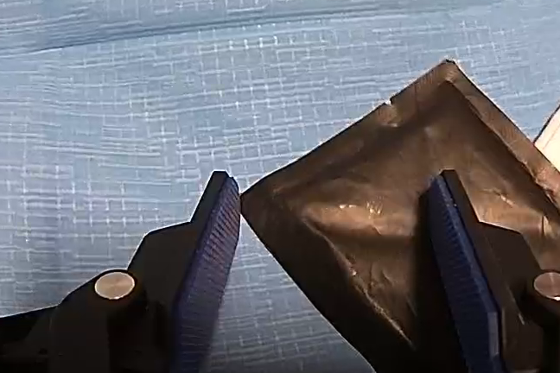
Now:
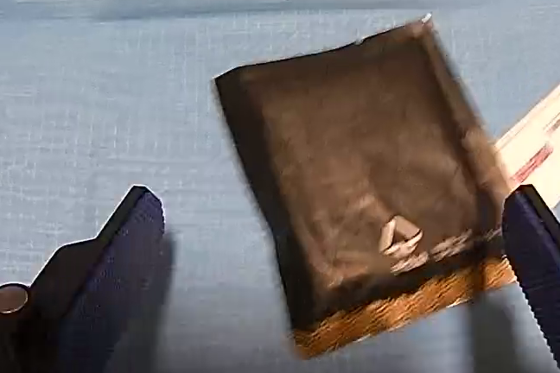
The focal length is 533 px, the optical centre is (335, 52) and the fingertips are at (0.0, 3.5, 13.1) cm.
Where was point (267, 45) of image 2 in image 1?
[246, 67]
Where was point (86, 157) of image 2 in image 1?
[40, 225]
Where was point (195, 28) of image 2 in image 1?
[155, 51]
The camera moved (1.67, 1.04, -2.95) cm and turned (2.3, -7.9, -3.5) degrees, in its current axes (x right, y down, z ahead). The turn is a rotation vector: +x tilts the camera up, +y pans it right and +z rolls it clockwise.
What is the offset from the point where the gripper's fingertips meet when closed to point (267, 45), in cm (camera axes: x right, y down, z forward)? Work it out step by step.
Same point in image 1: (246, 67)
Lens distortion: small
Without the rotation = (246, 67) rotated by (-2.3, 7.9, 3.5) degrees = (319, 85)
Disparity in x = 319 - 267 = 52 px
Pixels from centre = 319 - 335 = -16 px
Depth = (focal length * move right - pixels from centre * move ahead) / disparity = (533 * 1.67 - (-16) * (-2.95)) / 52 = (890.11 - 47.2) / 52 = 842.91 / 52 = 16.2 cm
Right of the camera = (x - centre x) * depth / focal length = (267 - 335) * 16.2 / 533 = -2.1 cm
Down from the camera = (y - centre y) * depth / focal length = (45 - 52) * 16.2 / 533 = -0.2 cm
Offset = (right, down, depth) - fingertips = (-2.1, -0.2, 16.2) - (0.0, 3.5, 13.1) = (-2.1, -3.7, 3.1) cm
Between the fingers? no
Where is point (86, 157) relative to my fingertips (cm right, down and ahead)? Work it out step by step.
Same point in image 1: (40, 225)
Lens distortion: too large to triangulate
Estimated depth ≈ 14.0 cm
Right of the camera ≈ -7.2 cm
Down from the camera ≈ 3.0 cm
Offset = (right, down, depth) - fingertips = (-7.2, 3.0, 14.0) - (0.0, 3.5, 13.1) = (-7.2, -0.5, 0.9) cm
Between the fingers? no
